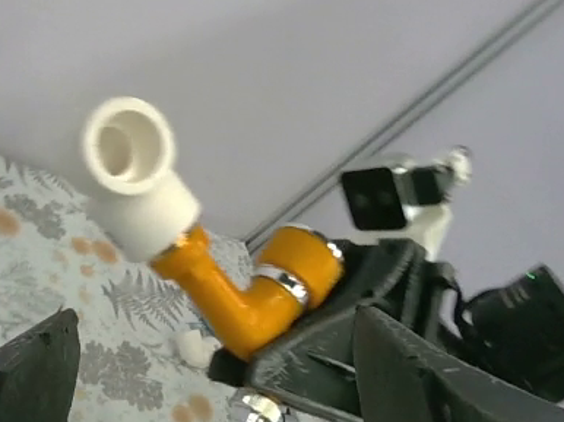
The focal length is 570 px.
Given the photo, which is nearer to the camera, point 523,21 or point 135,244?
point 135,244

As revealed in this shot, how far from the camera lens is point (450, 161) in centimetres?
35.0

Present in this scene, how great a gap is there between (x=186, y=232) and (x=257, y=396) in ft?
0.265

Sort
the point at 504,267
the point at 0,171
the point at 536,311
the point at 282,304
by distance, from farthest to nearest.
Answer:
the point at 504,267
the point at 0,171
the point at 536,311
the point at 282,304

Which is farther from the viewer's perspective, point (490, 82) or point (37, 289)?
point (490, 82)

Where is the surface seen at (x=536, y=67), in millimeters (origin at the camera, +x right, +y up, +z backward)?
(381, 214, -917)

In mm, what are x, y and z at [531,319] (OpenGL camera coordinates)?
(140, -62, -335)

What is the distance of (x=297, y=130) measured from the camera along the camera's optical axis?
36.57 inches

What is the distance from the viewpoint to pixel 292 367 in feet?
0.832

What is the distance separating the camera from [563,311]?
1.082 ft

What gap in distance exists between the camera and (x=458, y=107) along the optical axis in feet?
3.182

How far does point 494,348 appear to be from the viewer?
341 millimetres

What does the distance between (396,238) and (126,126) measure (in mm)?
171

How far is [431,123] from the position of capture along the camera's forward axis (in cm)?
98.8

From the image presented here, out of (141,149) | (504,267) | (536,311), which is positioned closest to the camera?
(141,149)

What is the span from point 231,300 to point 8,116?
55.2 cm

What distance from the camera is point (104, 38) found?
655mm

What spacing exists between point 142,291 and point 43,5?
36.6cm

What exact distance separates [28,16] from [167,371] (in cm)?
43.5

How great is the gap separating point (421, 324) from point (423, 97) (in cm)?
74.6

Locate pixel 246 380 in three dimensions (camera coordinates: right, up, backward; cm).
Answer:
(-1.5, -7.2, -23.8)

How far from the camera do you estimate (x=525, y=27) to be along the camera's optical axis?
0.936 meters

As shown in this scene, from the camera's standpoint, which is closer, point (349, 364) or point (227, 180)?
point (349, 364)
